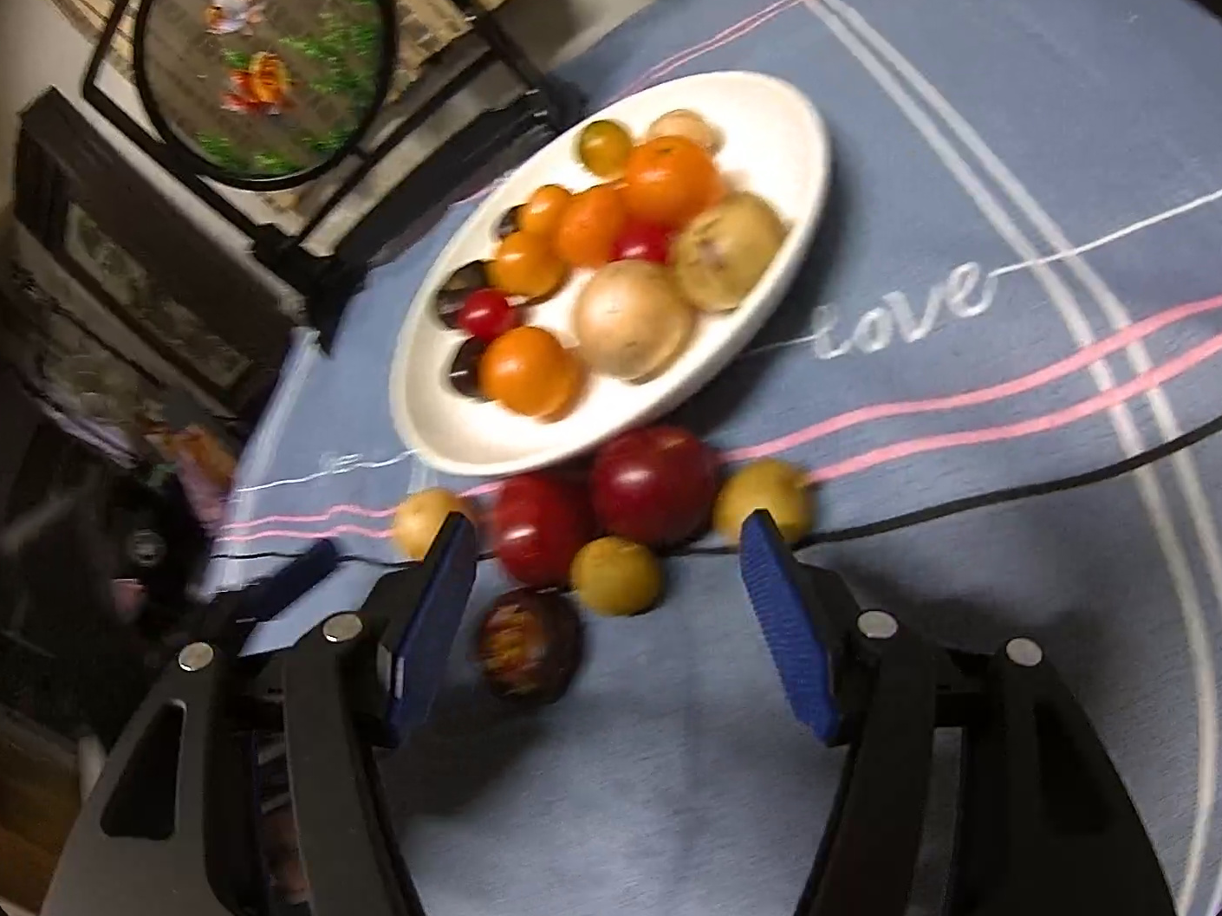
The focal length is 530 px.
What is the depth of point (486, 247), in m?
0.34
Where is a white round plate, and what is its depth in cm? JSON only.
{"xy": [789, 115], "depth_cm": 20.5}
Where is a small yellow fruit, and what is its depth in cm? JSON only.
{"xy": [614, 574], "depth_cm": 15.4}
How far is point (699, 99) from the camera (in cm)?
26.5
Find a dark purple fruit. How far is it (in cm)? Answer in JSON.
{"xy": [526, 643], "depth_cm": 16.2}
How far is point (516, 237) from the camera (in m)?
0.27
